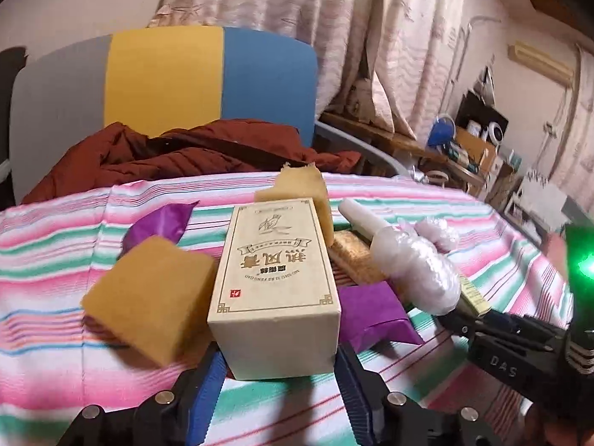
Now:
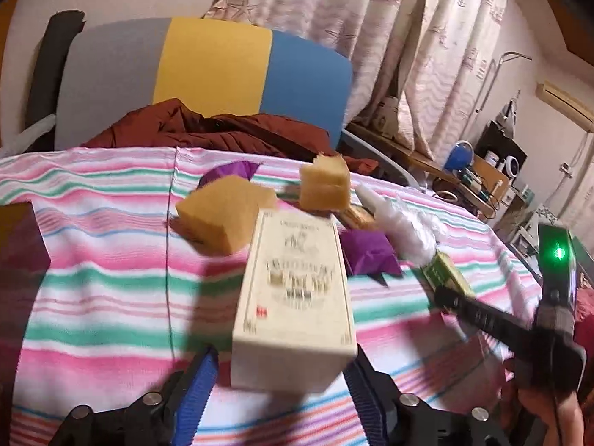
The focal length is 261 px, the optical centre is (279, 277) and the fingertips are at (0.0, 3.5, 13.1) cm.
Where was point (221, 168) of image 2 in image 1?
[145, 222]
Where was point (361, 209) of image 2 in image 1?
[350, 237]
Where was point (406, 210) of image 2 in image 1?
[412, 236]
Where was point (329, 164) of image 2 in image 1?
[298, 182]
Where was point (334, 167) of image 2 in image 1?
[304, 186]
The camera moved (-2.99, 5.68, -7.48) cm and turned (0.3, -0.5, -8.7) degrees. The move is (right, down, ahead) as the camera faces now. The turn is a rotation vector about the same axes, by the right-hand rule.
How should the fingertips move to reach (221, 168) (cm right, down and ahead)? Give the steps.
In image 1: (145, 222)
Lens distortion: too large to triangulate
Depth: about 23.3 cm
Right of the camera: about -5.7 cm
Down from the camera: about -10.6 cm
Offset = (right, down, depth) - fingertips = (-5.7, -10.6, 23.3) - (0.0, 3.5, 13.1) = (-5.7, -14.1, 10.2) cm
Between the fingers? no
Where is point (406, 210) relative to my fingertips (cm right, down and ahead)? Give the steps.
In image 1: (412, 236)
Lens distortion: too large to triangulate
Depth: about 23.5 cm
Right of the camera: about 12.8 cm
Down from the camera: about -6.8 cm
Offset = (right, down, depth) - fingertips = (12.8, -6.8, 23.5) - (0.0, 3.5, 13.1) = (12.8, -10.3, 10.4) cm
Between the fingers? no
